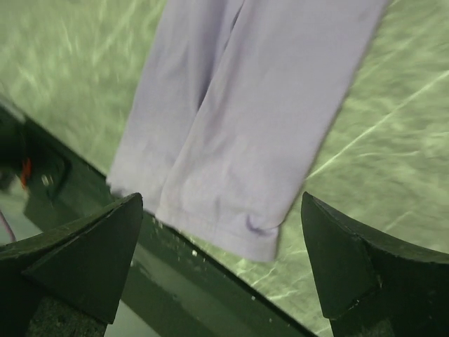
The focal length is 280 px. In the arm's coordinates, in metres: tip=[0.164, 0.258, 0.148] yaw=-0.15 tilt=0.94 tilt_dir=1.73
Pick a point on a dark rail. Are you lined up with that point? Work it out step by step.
Dark rail: pixel (210, 295)
Going straight down, the gripper lands at: (279, 185)
Gap right in the picture: about -0.077 m
Gap up in the picture: about -0.123 m
Picture right, in the arm's axes = (cos(yaw), sin(yaw)) = (cos(-0.15), sin(-0.15)) = (0.989, -0.149)
Picture up, in the arm's axes = (-sin(yaw), cos(yaw)) = (0.149, 0.989)
Move = gap right * picture right + gap up * picture up = -0.077 * (0.989, -0.149) + (-0.123) * (0.149, 0.989) = (-0.094, -0.110) m
New position = tip + move = (0.164, 0.258) + (-0.094, -0.110) = (0.070, 0.148) m
Length of the move = sqrt((-0.094)^2 + (-0.110)^2) = 0.145 m
Lined up (within 0.02 m)? 0.145 >= 0.02, so no
